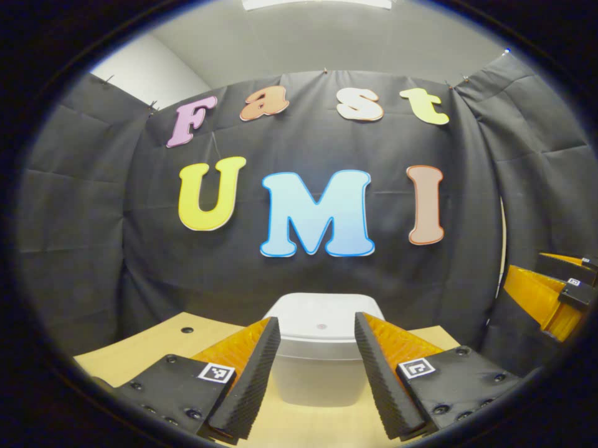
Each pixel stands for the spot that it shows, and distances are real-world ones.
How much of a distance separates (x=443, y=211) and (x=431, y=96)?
795 millimetres

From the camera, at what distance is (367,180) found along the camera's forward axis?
0.711 metres

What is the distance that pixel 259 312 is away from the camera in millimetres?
720

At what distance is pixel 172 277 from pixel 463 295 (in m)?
1.352

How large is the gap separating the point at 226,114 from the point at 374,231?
989 mm

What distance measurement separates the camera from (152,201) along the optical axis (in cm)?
87.1

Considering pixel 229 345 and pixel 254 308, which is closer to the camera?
pixel 229 345

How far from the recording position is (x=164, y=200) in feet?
2.813

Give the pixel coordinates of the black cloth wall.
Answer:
(88, 249)

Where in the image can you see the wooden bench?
[163,342]

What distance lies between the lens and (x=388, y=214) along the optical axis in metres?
0.693

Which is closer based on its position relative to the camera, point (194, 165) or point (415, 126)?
point (415, 126)

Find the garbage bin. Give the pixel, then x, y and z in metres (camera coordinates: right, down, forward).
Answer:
(319, 355), at (0.031, 0.259, 0.275)

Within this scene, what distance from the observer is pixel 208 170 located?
843 mm

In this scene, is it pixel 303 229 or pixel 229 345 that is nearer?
pixel 229 345

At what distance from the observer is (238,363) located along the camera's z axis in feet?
0.240

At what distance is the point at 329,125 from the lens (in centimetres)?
77.3

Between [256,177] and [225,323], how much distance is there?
2.398 feet

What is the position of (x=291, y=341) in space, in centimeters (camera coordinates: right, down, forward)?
(-1.7, 22.5, 28.2)

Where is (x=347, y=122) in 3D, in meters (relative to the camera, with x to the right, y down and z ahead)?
(0.207, -0.512, 0.761)
